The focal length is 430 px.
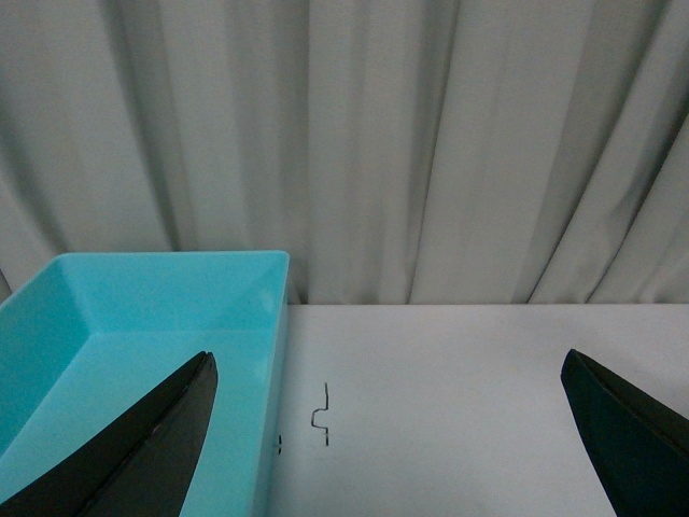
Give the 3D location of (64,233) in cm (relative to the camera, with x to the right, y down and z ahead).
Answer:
(-32.2, -3.6, 48.9)

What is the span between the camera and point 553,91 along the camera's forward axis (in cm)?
39.2

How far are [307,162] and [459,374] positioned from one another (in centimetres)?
27.2

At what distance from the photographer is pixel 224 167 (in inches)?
16.81

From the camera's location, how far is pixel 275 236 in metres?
0.49

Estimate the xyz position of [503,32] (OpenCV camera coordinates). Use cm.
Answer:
(13.5, -19.7, 36.2)

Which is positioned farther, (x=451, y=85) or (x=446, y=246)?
(x=446, y=246)

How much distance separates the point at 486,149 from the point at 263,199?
0.23 metres

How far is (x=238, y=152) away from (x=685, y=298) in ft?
1.94

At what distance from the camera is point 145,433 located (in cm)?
7.2

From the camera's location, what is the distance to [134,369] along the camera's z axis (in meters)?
0.44

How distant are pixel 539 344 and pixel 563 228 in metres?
0.14

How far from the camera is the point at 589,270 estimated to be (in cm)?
52.8

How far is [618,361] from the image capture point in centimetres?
46.8

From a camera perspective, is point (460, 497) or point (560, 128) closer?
point (460, 497)

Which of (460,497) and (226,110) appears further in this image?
(226,110)

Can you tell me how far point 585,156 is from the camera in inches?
17.70
